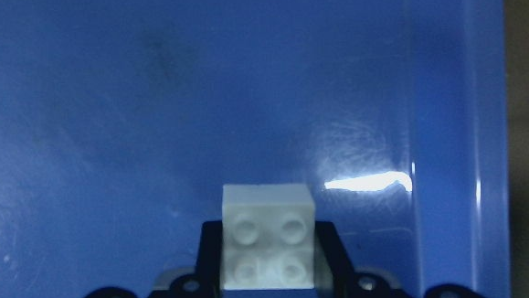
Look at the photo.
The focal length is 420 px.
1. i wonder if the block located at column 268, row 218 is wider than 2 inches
No.
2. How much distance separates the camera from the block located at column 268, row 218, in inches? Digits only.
5.9
